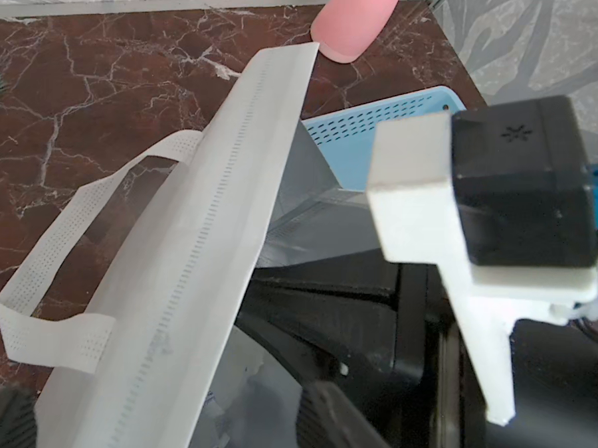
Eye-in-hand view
- Identify the one closer to the camera: point 129,50 or point 392,195.
= point 392,195
- Please compare point 361,349 and point 127,37 and say which is nearer to the camera.
= point 361,349
- depth of point 112,45
In millimetres, please. No need to be exact. Number only.
= 498
- Of point 350,279 and point 586,81, which sits deeper in the scene?
= point 586,81
- How far would I have to move to get from point 129,50 to point 361,349 in a straight line in millimetres? No need to be exact. Number only.
= 467
